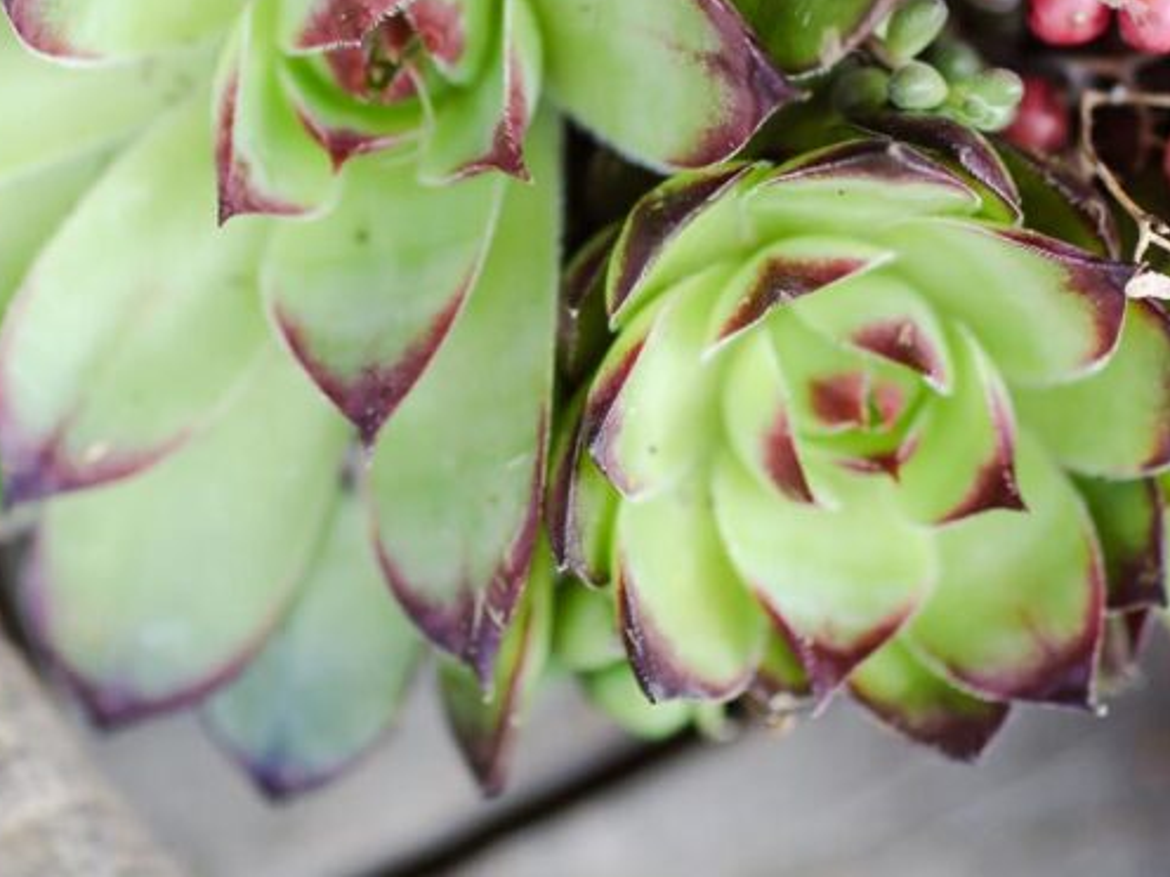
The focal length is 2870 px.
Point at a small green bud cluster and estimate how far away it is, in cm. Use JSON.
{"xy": [928, 71], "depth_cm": 18.5}
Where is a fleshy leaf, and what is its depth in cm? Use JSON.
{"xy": [477, 432], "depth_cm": 19.5}
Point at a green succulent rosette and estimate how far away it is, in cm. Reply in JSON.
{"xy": [869, 439], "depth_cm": 19.8}
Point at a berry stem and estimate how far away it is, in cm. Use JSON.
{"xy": [1114, 182], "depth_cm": 18.7}
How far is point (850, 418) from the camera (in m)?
0.194
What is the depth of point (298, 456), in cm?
21.3
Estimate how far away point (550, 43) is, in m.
0.192
